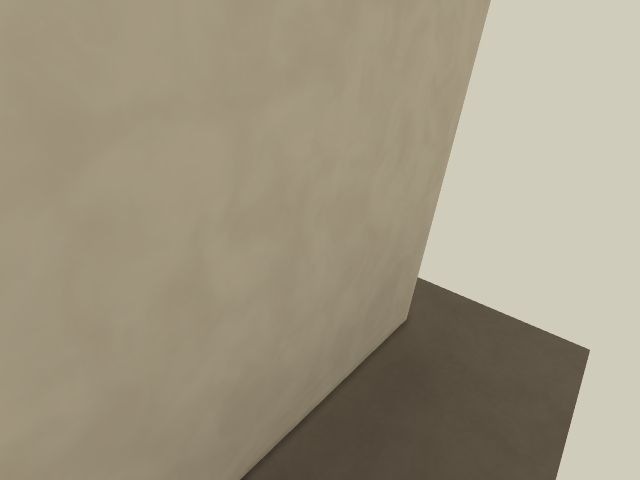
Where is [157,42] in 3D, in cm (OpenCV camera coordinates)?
(-38.6, -46.9, 113.1)

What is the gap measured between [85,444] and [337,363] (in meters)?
1.71

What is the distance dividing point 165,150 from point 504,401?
2.81 meters

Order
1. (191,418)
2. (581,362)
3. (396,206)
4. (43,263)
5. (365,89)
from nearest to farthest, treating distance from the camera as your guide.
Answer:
(43,263) < (191,418) < (365,89) < (396,206) < (581,362)

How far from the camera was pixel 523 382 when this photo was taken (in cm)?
335.1

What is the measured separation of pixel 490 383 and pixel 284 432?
1534 mm

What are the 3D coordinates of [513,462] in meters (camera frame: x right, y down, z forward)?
(1.094, 1.258, 2.693)

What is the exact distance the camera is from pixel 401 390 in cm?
309.7

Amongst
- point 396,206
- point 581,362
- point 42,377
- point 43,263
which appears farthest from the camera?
point 581,362

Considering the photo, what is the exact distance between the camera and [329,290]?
95.88 inches

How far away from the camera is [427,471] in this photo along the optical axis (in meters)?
2.55

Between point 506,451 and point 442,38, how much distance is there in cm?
233.6

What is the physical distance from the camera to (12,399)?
114.7 centimetres

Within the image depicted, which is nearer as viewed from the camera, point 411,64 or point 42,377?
point 42,377

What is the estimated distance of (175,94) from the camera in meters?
1.23

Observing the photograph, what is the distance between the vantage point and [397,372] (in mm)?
3253

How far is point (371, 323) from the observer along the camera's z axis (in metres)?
3.17

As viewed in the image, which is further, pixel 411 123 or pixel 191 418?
pixel 411 123

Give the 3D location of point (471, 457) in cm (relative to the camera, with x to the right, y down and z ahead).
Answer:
(85.3, 122.5, 268.2)

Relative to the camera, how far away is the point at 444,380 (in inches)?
127.89

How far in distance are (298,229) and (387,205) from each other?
0.86 m

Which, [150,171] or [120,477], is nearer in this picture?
[150,171]

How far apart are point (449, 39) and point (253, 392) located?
6.811 feet
